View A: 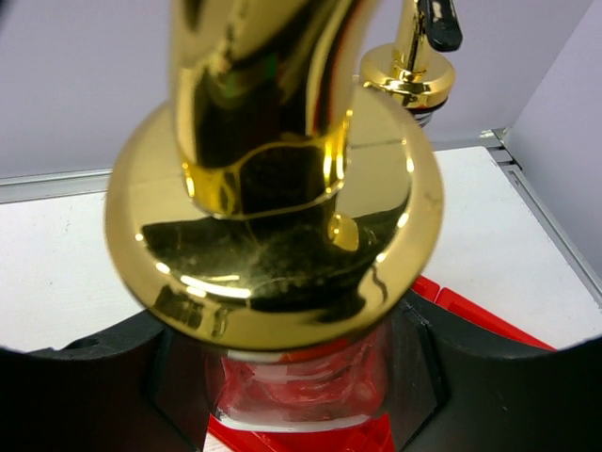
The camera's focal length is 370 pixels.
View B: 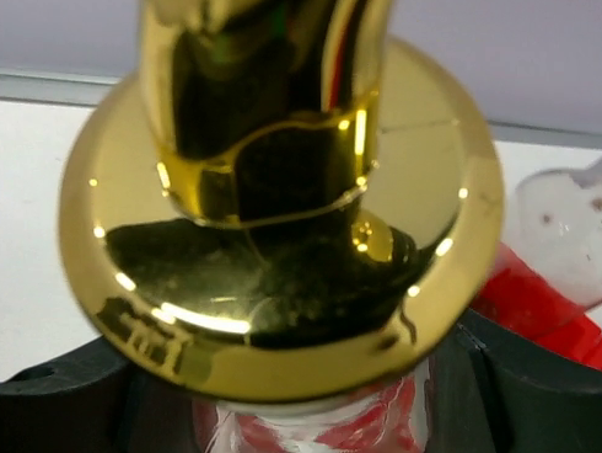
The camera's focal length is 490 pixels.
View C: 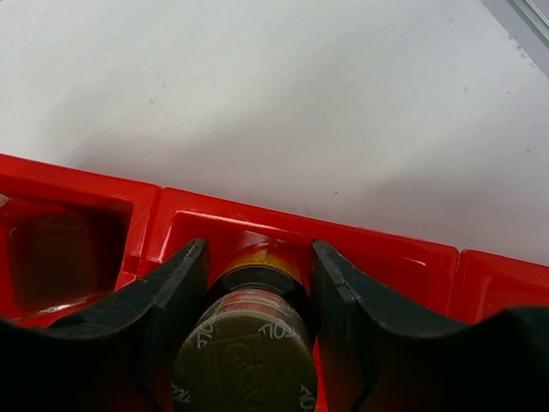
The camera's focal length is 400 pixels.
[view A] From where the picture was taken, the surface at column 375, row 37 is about 38.2 centimeters away.
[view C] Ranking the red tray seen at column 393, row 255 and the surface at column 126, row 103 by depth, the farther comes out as the surface at column 126, row 103.
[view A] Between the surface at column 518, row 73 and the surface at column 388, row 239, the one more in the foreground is the surface at column 388, row 239.
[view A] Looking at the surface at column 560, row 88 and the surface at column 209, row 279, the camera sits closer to the surface at column 209, row 279.
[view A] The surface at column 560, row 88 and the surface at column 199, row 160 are 54.1 centimeters apart.
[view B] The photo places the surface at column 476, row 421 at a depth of 8.4 centimeters.
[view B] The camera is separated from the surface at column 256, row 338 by 6.2 centimeters.
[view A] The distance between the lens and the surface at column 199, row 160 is 6.5 centimeters.
